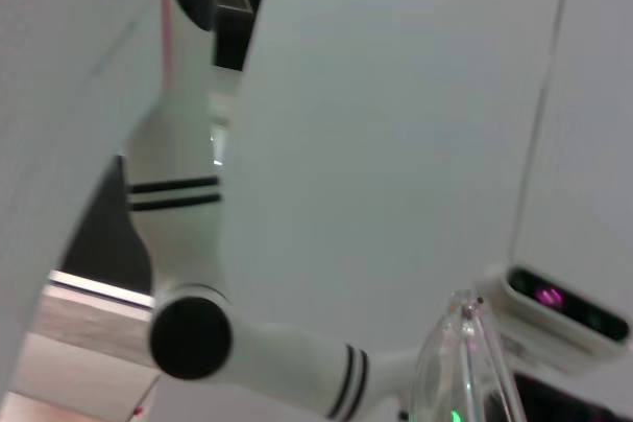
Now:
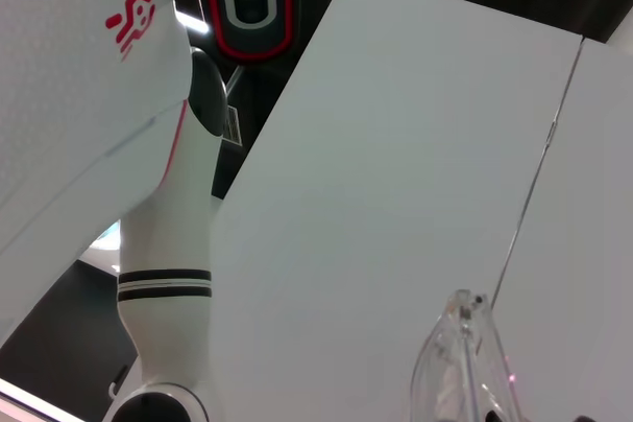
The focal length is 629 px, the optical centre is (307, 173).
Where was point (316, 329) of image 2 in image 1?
[358, 192]
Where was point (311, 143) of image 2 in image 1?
[320, 2]
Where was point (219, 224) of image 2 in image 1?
[242, 106]
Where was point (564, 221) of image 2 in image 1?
[602, 34]
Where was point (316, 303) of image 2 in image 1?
[354, 167]
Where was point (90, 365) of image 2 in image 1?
hidden
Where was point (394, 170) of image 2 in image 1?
[413, 14]
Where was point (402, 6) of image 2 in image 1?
out of view
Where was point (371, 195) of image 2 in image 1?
[393, 46]
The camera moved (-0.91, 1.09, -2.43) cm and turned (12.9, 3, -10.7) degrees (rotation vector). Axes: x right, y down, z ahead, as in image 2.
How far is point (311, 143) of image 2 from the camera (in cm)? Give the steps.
In image 1: (320, 2)
Lens distortion: small
Without the rotation = (320, 2) rotated by (-12.9, -3, 10.7) degrees = (305, 149)
Shift in x = 305 − 311 = -6 px, too small to triangulate
Estimated depth ≈ 83.8 cm
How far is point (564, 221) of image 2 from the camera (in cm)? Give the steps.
In image 1: (602, 34)
Lens distortion: small
Without the rotation = (602, 34) rotated by (-12.9, -3, 10.7) degrees = (566, 230)
Shift in y = 230 − 221 = 9 px, too small to triangulate
Estimated depth ≈ 79.6 cm
